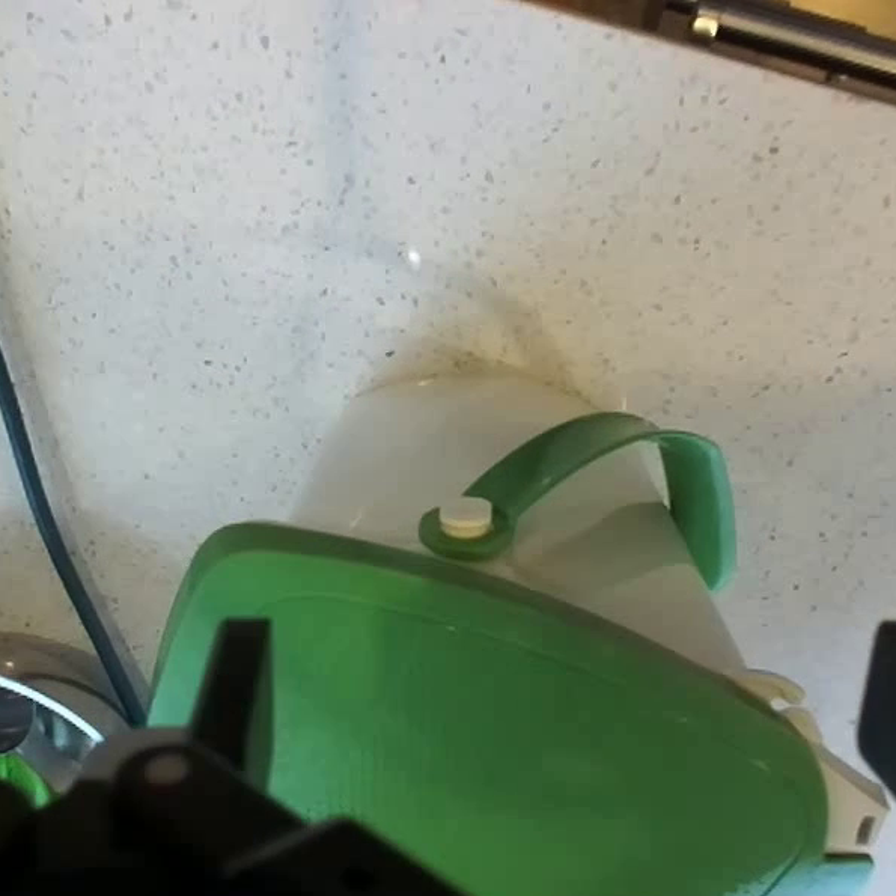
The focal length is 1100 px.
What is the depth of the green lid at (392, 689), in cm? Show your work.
True size ≈ 16.7 cm
Endpoints: (181, 588), (782, 876)
Apparent size = √((782 - 181)² + (876 - 588)²) = 666 px
Distance from the camera = focal length × true size / apparent size = 1100 × 16.7 / 666 = 27.6 cm
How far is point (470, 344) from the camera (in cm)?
48.1
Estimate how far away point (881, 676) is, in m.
0.16
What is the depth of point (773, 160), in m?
0.43
